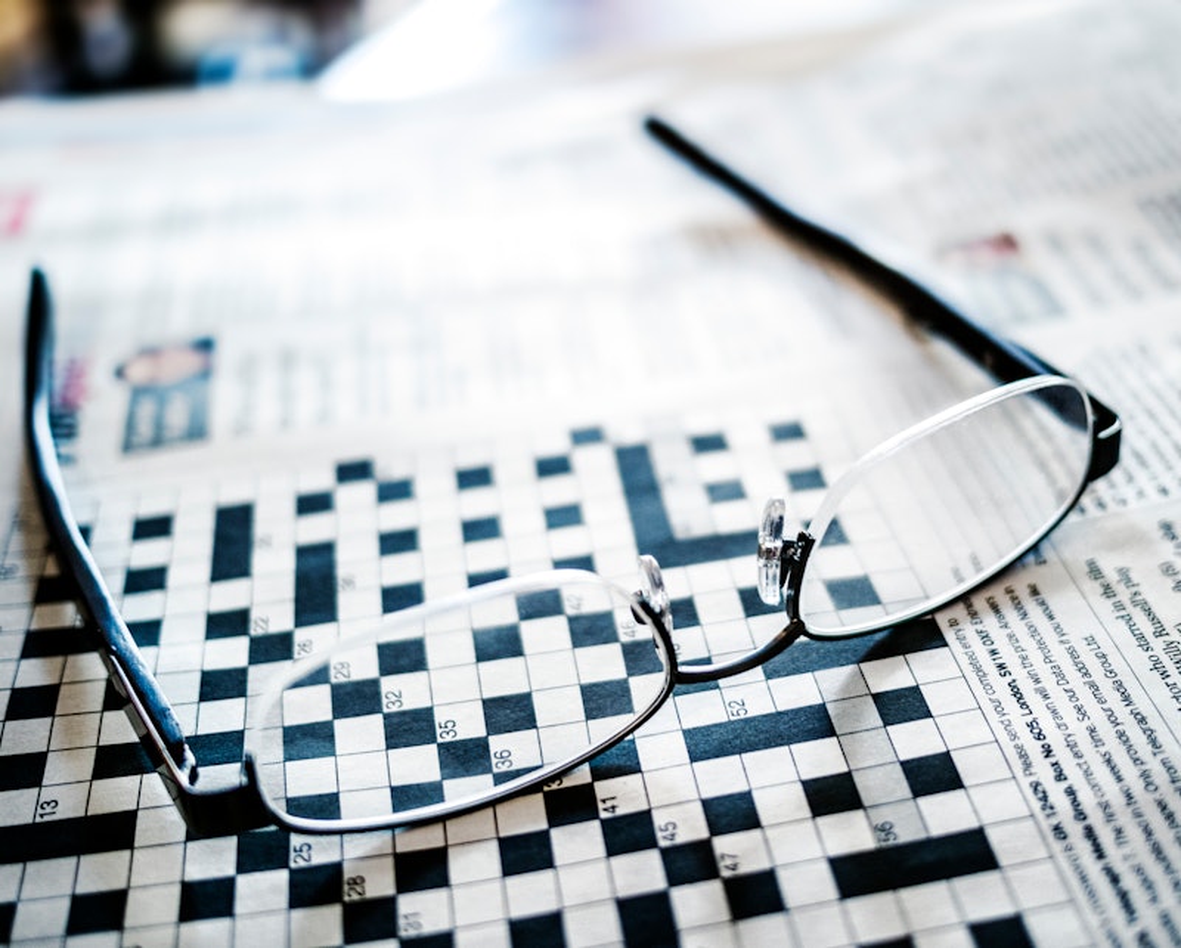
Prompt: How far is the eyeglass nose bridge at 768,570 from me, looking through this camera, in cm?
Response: Looks like 20.8 cm.

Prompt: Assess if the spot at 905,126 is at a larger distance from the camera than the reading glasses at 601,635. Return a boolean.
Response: True

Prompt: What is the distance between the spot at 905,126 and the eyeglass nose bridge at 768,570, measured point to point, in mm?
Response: Estimated: 123 mm.

